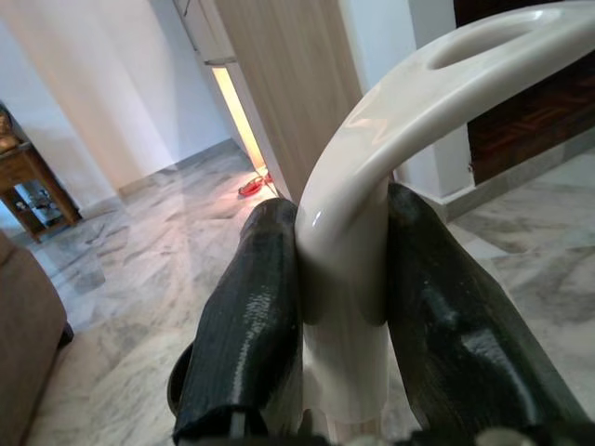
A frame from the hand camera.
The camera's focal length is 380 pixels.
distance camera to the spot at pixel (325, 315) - 7.9cm.
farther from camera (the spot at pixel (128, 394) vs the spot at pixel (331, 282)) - The spot at pixel (128, 394).
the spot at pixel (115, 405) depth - 115.0cm.
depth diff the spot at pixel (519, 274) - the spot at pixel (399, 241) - 97.3cm.
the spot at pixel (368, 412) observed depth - 10.4cm.
